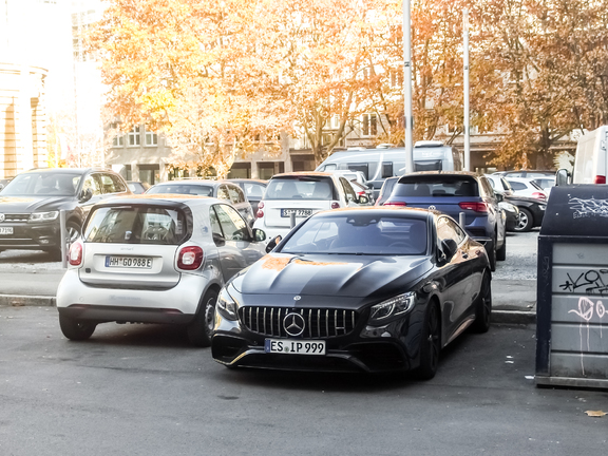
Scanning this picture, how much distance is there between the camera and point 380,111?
49.8m

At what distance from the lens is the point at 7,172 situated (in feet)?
152

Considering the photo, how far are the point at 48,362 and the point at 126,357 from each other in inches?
27.9

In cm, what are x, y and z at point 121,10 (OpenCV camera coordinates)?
(-826, -989, 4385)

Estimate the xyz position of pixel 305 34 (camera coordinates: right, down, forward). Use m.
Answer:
(0.07, -9.11, 45.38)

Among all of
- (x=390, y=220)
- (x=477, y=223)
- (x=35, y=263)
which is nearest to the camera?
(x=390, y=220)

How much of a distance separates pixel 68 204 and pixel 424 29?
28777 millimetres

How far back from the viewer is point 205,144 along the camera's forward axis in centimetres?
4591

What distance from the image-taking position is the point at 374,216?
9.10 meters

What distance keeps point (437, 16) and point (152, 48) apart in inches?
513

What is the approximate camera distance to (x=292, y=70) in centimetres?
4532

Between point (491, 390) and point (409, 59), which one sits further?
point (409, 59)

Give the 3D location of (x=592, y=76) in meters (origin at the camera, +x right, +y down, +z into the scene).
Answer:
(11.24, -5.90, 37.48)

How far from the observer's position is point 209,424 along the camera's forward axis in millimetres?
6364

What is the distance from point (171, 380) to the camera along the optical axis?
7.85 m

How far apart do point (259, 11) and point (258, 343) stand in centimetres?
3767

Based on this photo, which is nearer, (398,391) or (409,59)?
(398,391)

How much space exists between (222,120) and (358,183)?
1689cm

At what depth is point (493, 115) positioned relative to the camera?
44.0m

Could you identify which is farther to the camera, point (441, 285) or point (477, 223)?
point (477, 223)

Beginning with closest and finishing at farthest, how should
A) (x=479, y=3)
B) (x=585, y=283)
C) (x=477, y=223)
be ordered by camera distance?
(x=585, y=283)
(x=477, y=223)
(x=479, y=3)

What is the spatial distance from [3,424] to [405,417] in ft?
8.77

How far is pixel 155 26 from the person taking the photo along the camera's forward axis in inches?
1700
